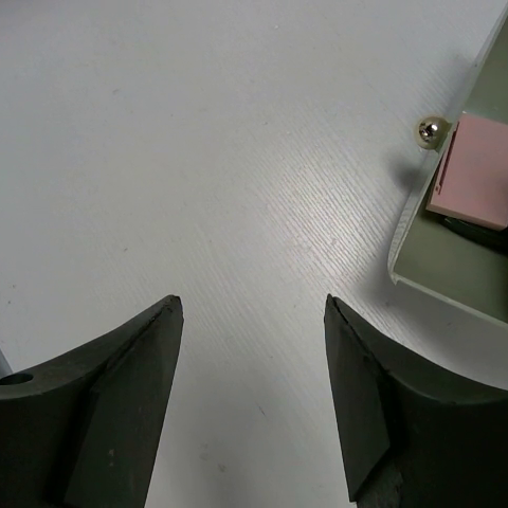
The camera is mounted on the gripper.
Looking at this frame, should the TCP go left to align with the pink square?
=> no
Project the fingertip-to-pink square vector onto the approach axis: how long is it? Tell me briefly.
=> 0.143 m ahead.
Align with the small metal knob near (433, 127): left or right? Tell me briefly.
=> I'd say right.
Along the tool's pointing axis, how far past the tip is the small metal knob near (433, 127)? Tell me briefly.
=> Around 0.161 m forward.
